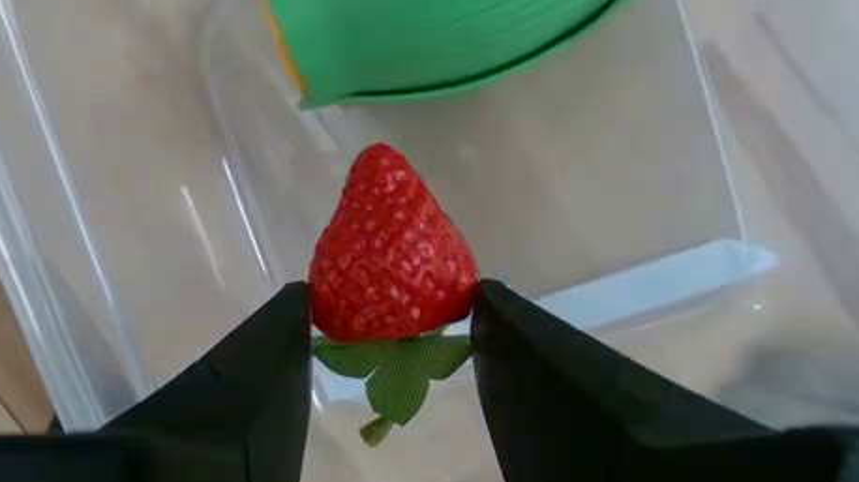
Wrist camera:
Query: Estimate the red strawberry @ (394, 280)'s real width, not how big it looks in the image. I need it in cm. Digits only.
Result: 2.5
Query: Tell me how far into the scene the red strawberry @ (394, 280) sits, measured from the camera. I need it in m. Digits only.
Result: 0.098
